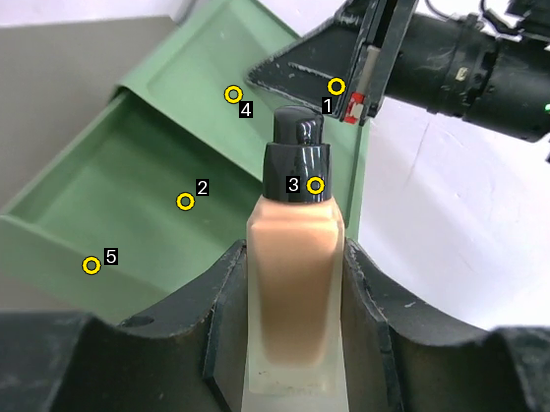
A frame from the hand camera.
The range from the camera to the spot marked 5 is 19.4 centimeters.
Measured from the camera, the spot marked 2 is 28.4 centimeters away.
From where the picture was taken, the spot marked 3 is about 13.0 centimeters away.
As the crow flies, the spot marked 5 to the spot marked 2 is 9.9 centimeters.
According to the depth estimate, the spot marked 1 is 25.9 centimeters from the camera.
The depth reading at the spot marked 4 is 28.0 centimeters.
